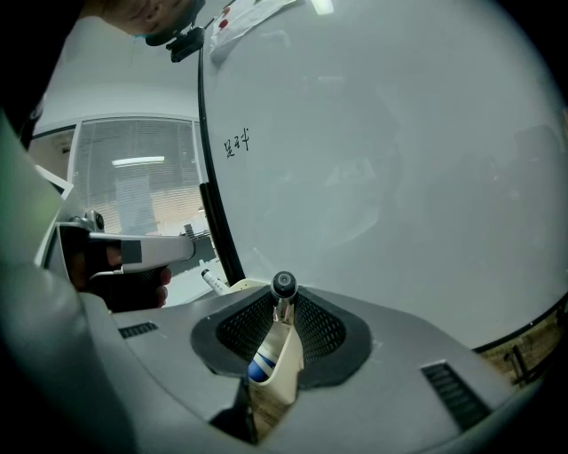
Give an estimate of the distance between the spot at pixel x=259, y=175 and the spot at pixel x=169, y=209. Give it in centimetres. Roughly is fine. 139
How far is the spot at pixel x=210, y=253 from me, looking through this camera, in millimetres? 1249
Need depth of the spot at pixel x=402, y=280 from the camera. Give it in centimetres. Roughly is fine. 9
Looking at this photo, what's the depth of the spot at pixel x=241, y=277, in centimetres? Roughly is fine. 21
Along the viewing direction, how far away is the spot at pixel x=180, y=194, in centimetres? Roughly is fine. 112
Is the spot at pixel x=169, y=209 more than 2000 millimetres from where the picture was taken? no
